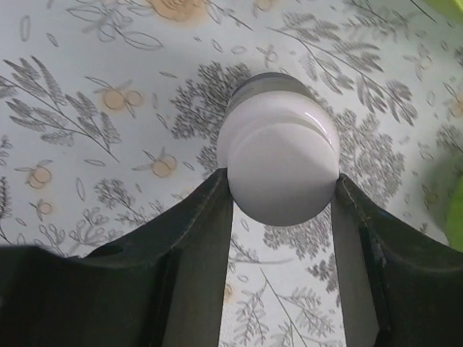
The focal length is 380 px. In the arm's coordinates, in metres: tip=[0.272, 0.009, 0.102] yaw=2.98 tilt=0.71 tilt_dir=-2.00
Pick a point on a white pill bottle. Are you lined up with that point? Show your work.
White pill bottle: at (278, 146)
Where the gripper would land if lowered vertically: (283, 181)
Error right in the picture ≈ -0.005 m
Error up in the picture ≈ 0.019 m
Picture right, in the arm's axes = (cos(yaw), sin(yaw)) = (cos(2.98), sin(2.98)) = (-0.987, 0.161)
Picture up, in the arm's axes = (-sin(yaw), cos(yaw)) = (-0.161, -0.987)
Move = error right * picture right + error up * picture up = -0.005 * (-0.987, 0.161) + 0.019 * (-0.161, -0.987) = (0.002, -0.020) m
New position = tip + move = (0.272, 0.009) + (0.002, -0.020) = (0.274, -0.011) m
Distance to move = sqrt(0.002^2 + (-0.020)^2) = 0.02010 m
Lined up (within 0.02 m)? 0.02010 >= 0.02, so no
